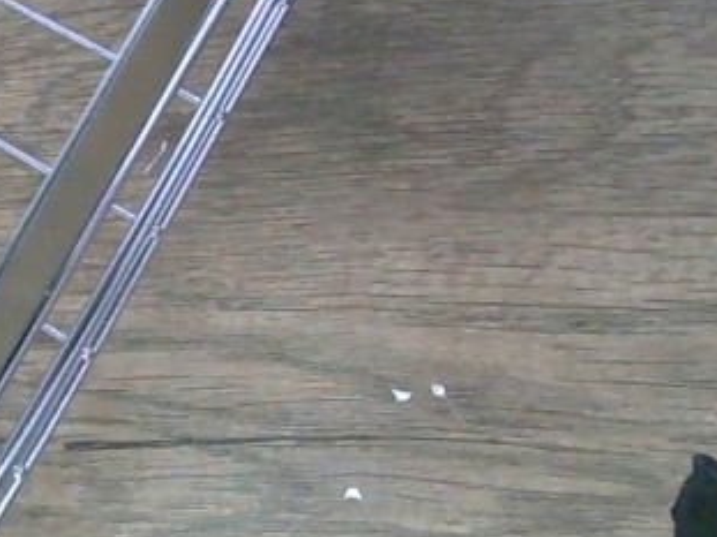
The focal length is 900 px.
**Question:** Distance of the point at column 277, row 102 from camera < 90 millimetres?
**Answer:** no

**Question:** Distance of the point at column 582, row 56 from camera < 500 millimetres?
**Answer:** yes

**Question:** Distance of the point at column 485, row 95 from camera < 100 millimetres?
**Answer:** no

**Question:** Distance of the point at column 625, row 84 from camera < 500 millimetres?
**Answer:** yes

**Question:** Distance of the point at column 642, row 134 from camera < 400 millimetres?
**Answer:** yes

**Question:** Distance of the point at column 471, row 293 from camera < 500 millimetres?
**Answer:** yes

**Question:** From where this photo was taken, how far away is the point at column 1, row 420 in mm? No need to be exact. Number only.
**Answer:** 218

